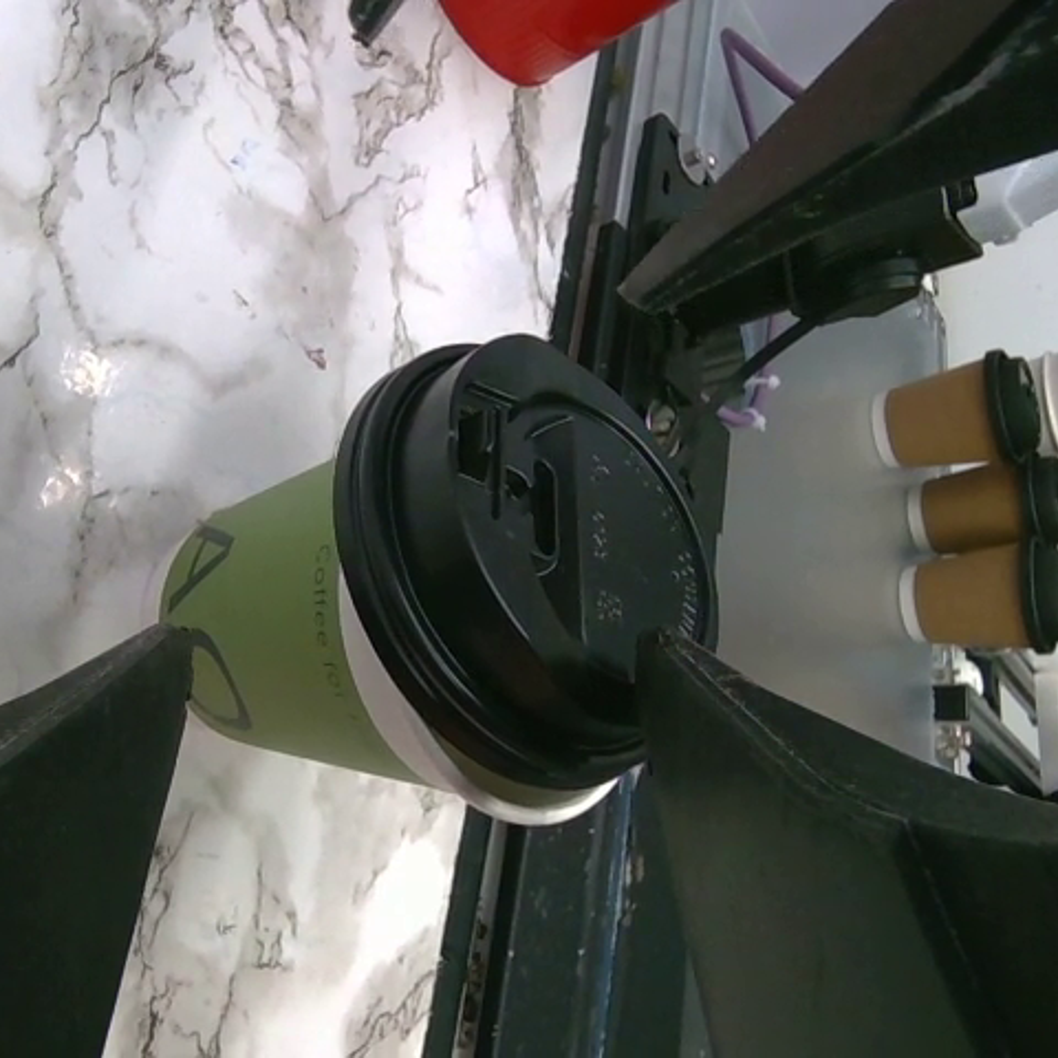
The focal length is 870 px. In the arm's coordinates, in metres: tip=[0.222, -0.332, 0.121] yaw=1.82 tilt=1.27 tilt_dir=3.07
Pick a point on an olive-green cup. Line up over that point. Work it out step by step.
Olive-green cup: pixel (289, 644)
Spot straight below the gripper: (409, 648)
Error right in the picture ≈ -0.003 m
Error up in the picture ≈ 0.004 m
Picture right, in the arm's axes = (cos(yaw), sin(yaw)) = (cos(1.82), sin(1.82)) = (-0.247, 0.969)
Picture up, in the arm's axes = (-sin(yaw), cos(yaw)) = (-0.969, -0.247)
Move = error right · picture right + error up · picture up = -0.003 · (-0.247, 0.969) + 0.004 · (-0.969, -0.247) = (-0.003, -0.004) m
New position = tip + move = (0.222, -0.332) + (-0.003, -0.004) = (0.219, -0.336) m
Distance to move = √((-0.003)² + (-0.004)²) = 0.005 m
Lined up already (within 0.02 m)? 0.005 < 0.02, so yes
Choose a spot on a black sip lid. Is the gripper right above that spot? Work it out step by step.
Black sip lid: pixel (530, 578)
Spot straight below the gripper: (409, 648)
Error right in the picture ≈ 0.007 m
Error up in the picture ≈ 0.011 m
Picture right, in the arm's axes = (cos(yaw), sin(yaw)) = (cos(1.82), sin(1.82)) = (-0.247, 0.969)
Picture up, in the arm's axes = (-sin(yaw), cos(yaw)) = (-0.969, -0.247)
Move = error right · picture right + error up · picture up = 0.007 · (-0.247, 0.969) + 0.011 · (-0.969, -0.247) = (-0.012, 0.004) m
New position = tip + move = (0.222, -0.332) + (-0.012, 0.004) = (0.210, -0.328) m
Distance to move = √((-0.012)² + 0.004²) = 0.013 m
Lined up (within 0.02 m)? 0.013 < 0.02, so yes
